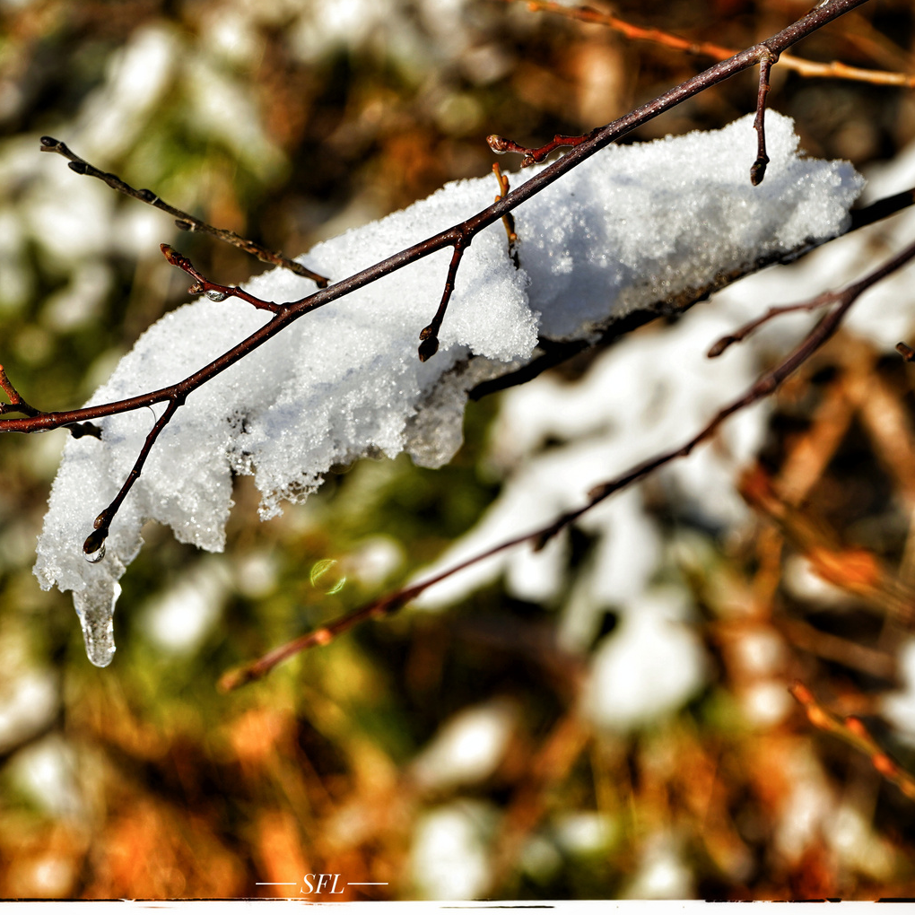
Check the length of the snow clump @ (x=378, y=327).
13.5 centimetres.

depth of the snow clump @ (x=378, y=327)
13.8 centimetres.

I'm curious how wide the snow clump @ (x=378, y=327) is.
3.6 centimetres.

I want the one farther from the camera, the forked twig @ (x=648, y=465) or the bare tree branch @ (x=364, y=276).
The forked twig.

